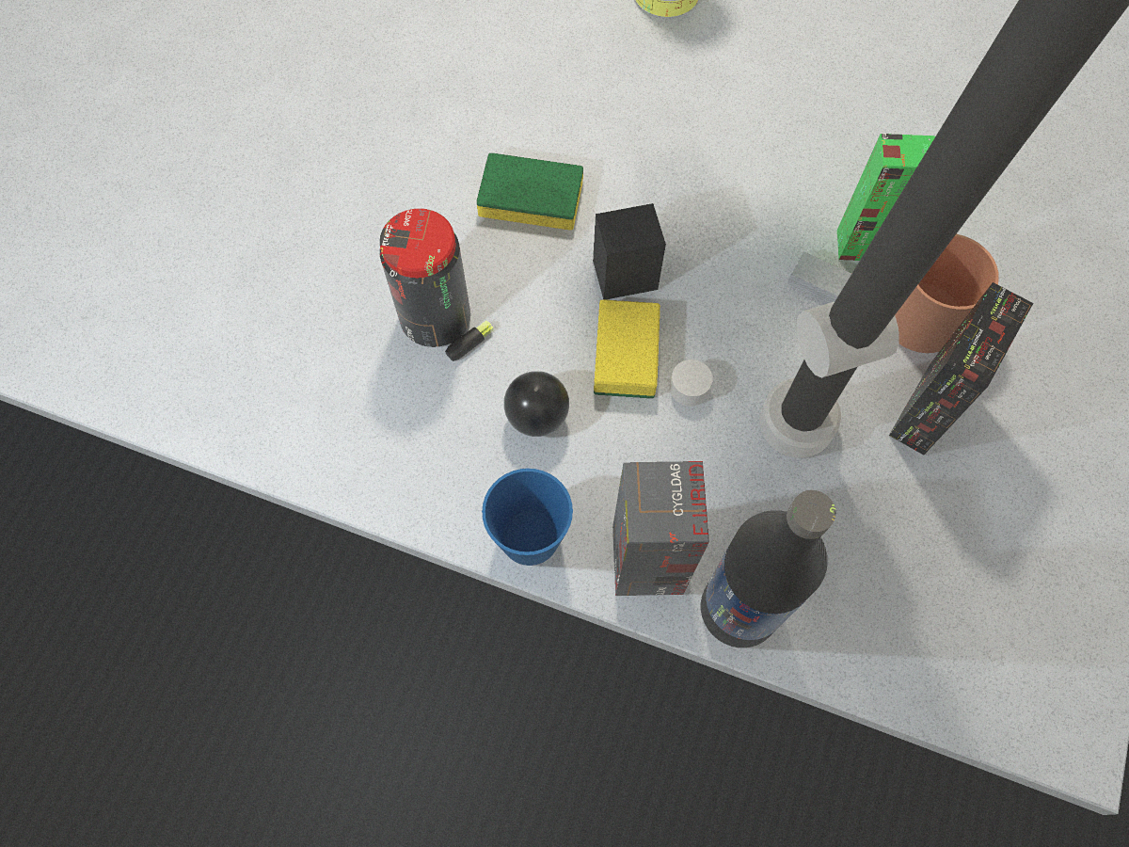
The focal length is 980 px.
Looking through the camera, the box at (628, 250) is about 100.0 cm away.
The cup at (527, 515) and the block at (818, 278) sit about 41.2 cm from each other.
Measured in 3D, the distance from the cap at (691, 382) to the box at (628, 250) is 15.0 cm.
